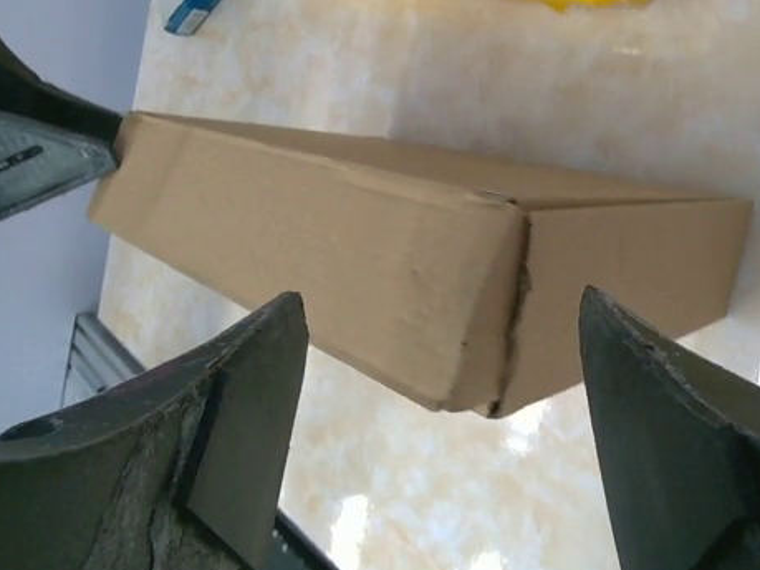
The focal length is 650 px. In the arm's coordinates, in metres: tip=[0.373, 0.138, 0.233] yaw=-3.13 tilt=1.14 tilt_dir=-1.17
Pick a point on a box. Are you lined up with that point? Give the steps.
Box: pixel (439, 267)
Where the gripper would land, going straight down: (556, 303)
Offset right in the image ≈ -0.021 m
Offset up in the image ≈ 0.009 m
Image right, in the arm's axes = (cos(yaw), sin(yaw)) = (cos(-3.13), sin(-3.13)) = (-1.000, -0.012)
Image up, in the arm's axes = (-sin(yaw), cos(yaw)) = (0.012, -1.000)
Move = offset right × image right + offset up × image up = -0.021 × (-1.000, -0.012) + 0.009 × (0.012, -1.000) = (0.021, -0.009) m
New position = tip + move = (0.373, 0.138) + (0.021, -0.009) = (0.394, 0.129) m
Length of the move = √(0.021² + (-0.009)²) = 0.023 m
Lined up (within 0.02 m)? 0.023 ≥ 0.02, so no
